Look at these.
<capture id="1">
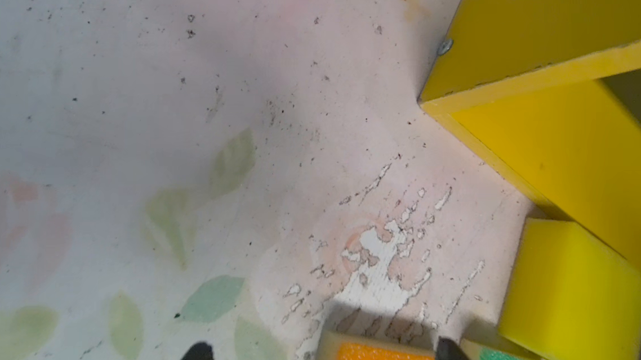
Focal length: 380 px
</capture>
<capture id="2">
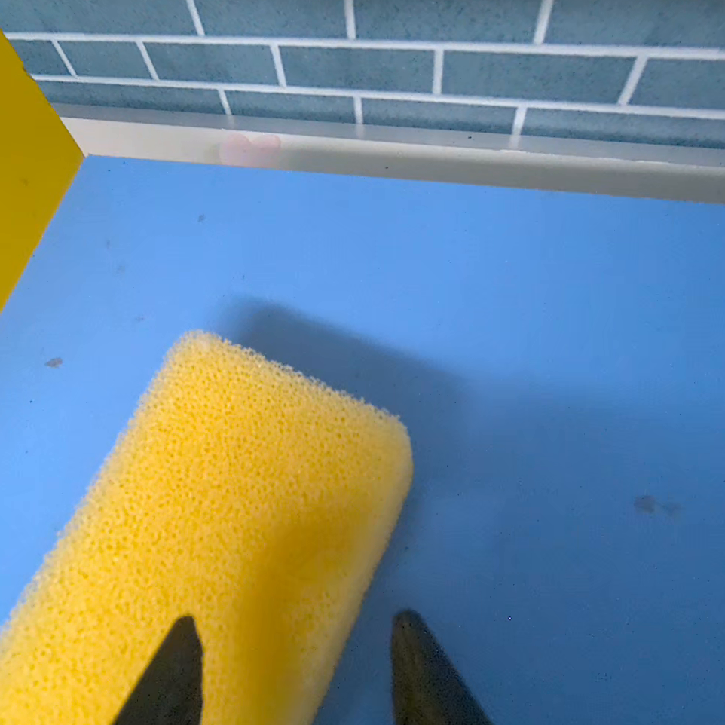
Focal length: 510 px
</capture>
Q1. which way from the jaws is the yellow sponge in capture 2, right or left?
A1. left

